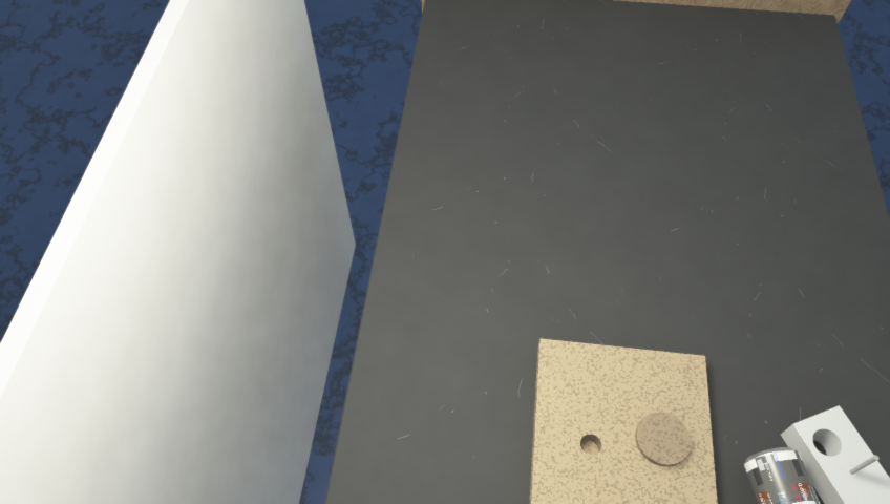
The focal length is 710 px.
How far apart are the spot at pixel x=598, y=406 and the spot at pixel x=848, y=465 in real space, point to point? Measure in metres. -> 0.243
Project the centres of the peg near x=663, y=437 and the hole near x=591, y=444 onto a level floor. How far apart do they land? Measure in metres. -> 0.072
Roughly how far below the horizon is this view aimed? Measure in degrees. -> 57
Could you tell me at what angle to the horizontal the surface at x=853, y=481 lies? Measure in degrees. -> 0
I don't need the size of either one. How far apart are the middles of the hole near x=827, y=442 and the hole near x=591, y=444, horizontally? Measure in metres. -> 0.233
